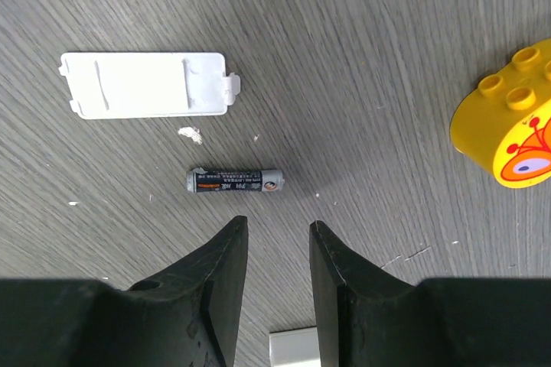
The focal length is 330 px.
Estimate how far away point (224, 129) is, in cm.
13.9
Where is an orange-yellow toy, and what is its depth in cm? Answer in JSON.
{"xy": [529, 122], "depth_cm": 12.4}
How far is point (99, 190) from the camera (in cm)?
14.5
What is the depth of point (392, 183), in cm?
17.1
